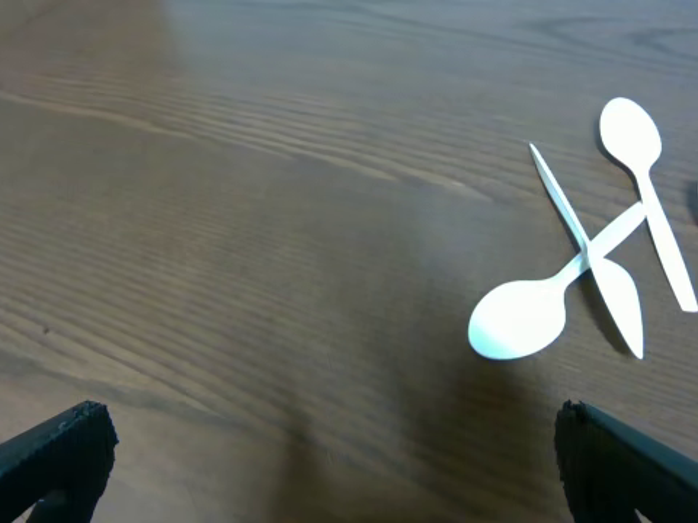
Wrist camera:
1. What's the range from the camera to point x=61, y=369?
Approximately 23.3cm
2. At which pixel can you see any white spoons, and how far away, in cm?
x=594, y=260, 25.4cm
